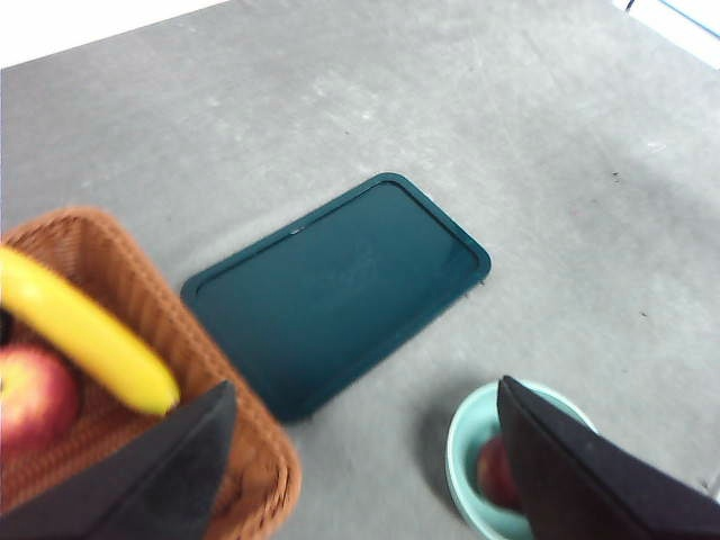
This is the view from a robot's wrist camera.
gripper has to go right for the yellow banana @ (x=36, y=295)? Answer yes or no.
No.

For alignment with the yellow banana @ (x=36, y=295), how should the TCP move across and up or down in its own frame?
233 mm to the left, 71 mm down.

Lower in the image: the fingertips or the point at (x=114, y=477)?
The point at (x=114, y=477).

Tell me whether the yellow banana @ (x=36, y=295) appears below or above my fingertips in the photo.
Above.

